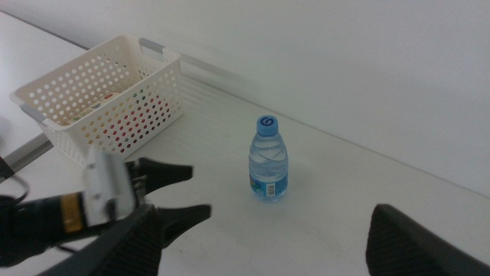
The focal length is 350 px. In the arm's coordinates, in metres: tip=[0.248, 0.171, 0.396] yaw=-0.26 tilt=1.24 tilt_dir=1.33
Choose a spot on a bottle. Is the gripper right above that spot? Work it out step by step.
Bottle: at (268, 156)
Spot straight below the gripper: below the image
Error right in the image ≈ 0.015 m
Error up in the image ≈ 0.314 m
Image right, in the arm's axes = (cos(yaw), sin(yaw)) = (cos(-0.26), sin(-0.26)) = (0.966, -0.257)
Image up, in the arm's axes = (-sin(yaw), cos(yaw)) = (0.257, 0.966)
Move = error right × image right + error up × image up = 0.015 × (0.966, -0.257) + 0.314 × (0.257, 0.966) = (0.095, 0.299) m
New position = tip + move = (0.248, 0.171) + (0.095, 0.299) = (0.343, 0.470) m
Length of the move = √(0.095² + 0.299²) = 0.314 m
Lined up (within 0.02 m)? 0.314 ≥ 0.02, so no
